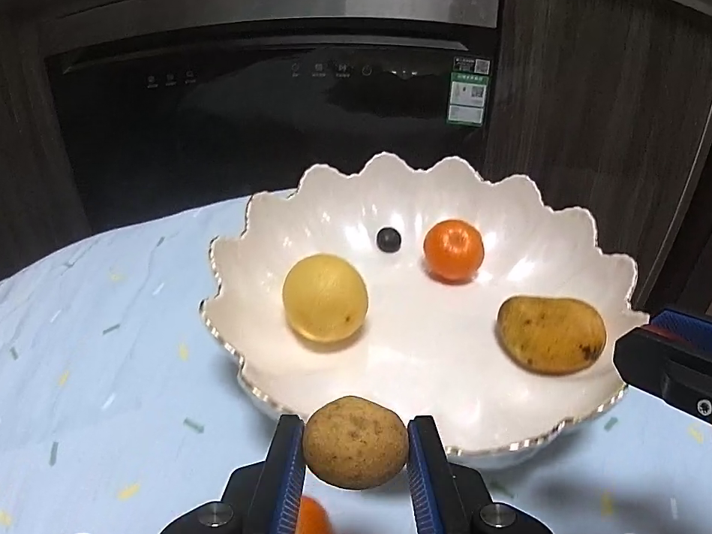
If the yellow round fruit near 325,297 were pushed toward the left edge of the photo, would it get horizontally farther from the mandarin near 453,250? yes
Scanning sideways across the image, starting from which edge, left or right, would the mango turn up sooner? right
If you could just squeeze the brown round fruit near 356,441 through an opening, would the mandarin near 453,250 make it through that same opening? no
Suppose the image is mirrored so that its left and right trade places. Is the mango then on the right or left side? left
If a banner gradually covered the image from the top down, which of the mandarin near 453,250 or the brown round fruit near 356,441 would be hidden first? the mandarin
